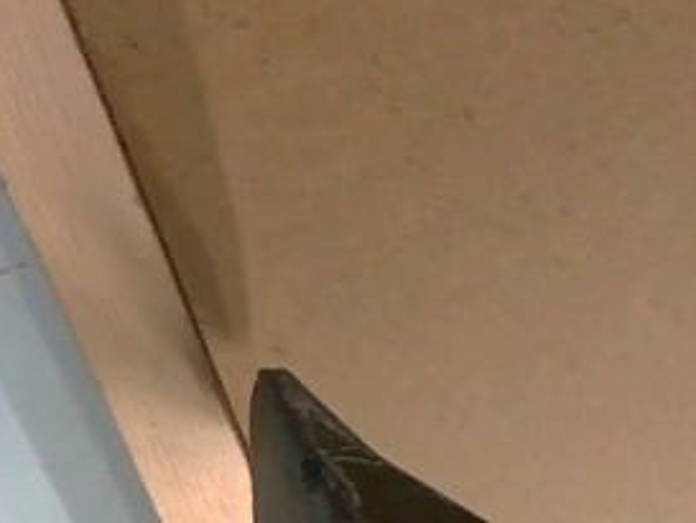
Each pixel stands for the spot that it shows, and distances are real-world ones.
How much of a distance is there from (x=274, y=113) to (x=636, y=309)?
66 mm

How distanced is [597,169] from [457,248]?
0.022 m

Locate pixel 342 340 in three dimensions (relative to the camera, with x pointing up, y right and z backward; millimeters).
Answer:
(-12, -1, -166)

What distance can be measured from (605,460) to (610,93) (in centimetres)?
6.3

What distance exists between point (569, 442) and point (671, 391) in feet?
0.058

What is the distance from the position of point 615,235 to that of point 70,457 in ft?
0.294

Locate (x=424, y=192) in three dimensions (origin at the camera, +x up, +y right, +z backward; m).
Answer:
(0.010, 0.010, -0.159)

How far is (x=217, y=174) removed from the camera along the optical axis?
14.9cm

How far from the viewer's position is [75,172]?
0.133 metres

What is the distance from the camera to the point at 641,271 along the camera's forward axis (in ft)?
0.573

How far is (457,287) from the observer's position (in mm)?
167

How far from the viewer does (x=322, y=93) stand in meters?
0.149

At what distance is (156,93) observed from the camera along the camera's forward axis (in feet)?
0.466

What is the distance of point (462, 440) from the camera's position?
0.591 ft

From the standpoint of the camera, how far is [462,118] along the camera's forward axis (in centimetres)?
15.6

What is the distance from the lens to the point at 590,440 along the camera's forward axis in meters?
0.187

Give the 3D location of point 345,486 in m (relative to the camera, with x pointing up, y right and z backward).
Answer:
(-0.021, -0.001, -0.103)

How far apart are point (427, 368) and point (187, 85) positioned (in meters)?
0.059
